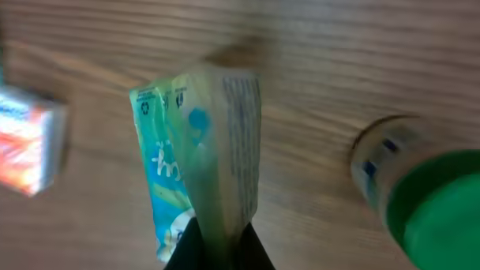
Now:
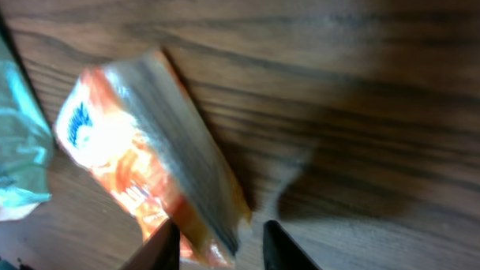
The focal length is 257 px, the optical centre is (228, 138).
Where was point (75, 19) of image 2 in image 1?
[62, 50]
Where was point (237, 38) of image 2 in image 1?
[153, 74]
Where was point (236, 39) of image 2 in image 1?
[152, 75]
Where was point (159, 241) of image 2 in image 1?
on the gripper
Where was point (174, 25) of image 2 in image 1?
[124, 64]
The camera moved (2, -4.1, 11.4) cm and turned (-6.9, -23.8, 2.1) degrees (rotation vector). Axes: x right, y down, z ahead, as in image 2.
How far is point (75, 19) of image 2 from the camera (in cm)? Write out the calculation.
Match in image 1: (62, 50)
Lens distortion: small
Corrected for the turn = (62, 50) rotated by (6.9, 23.8, -2.1) degrees = (180, 34)
Parallax in x = 180 - 75 = 105 px
Pixels from centre = 180 - 228 = -48 px
Depth = (focal length · move right - pixels from centre · move ahead) / parallax = (257 · 2 - (-48) · 11.4) / 105 = (514 - (-547.2)) / 105 = 1061.2 / 105 = 10.1 cm
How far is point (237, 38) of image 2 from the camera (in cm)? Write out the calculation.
Match in image 1: (153, 74)
Lens distortion: small
Corrected for the turn = (153, 74) rotated by (6.9, 23.8, -2.1) degrees = (258, 43)
Parallax in x = 258 - 237 = 21 px
Pixels from centre = 258 - 228 = 30 px
Depth = (focal length · move right - pixels from centre · move ahead) / parallax = (257 · 2 - 30 · 11.4) / 21 = (514 - 342) / 21 = 172 / 21 = 8.2 cm
